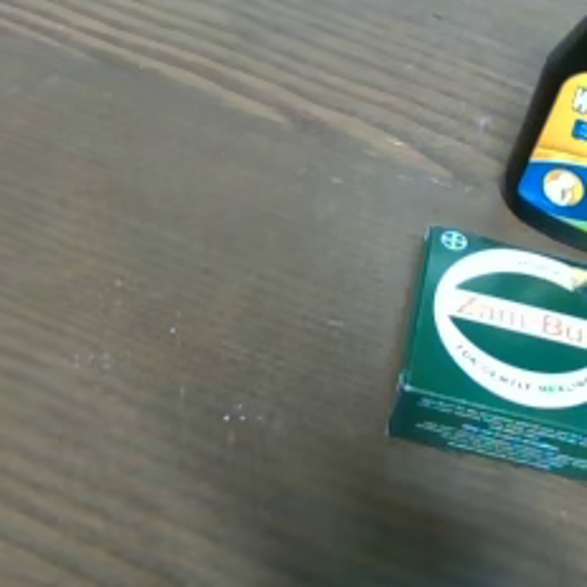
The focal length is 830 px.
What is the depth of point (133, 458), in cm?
21.7
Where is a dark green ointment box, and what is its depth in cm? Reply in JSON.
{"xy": [517, 374], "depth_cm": 22.4}
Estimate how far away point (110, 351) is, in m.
0.233
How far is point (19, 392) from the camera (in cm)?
22.1
